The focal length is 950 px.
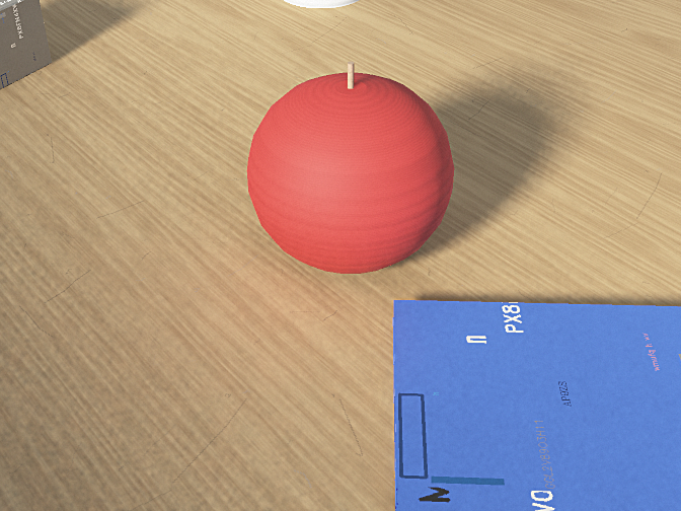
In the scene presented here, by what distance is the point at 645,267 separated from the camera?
0.40 metres

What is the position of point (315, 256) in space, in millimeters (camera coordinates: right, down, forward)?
(-10, 0, 365)

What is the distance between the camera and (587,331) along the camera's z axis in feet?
1.16

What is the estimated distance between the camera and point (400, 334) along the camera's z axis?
1.150 feet

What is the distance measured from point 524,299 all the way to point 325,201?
94 millimetres

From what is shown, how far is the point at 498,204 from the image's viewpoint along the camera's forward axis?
43.6 cm

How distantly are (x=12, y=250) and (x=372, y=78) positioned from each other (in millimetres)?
172

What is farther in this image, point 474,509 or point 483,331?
point 483,331

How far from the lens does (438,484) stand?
29.5 centimetres

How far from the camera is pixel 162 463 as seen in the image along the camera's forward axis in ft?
1.03

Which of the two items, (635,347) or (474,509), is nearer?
(474,509)

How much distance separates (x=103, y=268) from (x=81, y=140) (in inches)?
4.39

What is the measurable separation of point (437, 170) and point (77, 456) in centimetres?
16.5

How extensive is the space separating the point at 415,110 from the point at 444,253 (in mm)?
72

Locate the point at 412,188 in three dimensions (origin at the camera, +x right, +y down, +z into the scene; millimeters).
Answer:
(27, -25, 352)

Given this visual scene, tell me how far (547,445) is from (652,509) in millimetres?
37

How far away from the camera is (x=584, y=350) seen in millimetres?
344

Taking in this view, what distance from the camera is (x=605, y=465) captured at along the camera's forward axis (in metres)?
0.30

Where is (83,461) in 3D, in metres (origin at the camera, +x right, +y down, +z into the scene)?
(-0.086, 0.069, 0.315)

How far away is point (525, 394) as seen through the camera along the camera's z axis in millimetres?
326
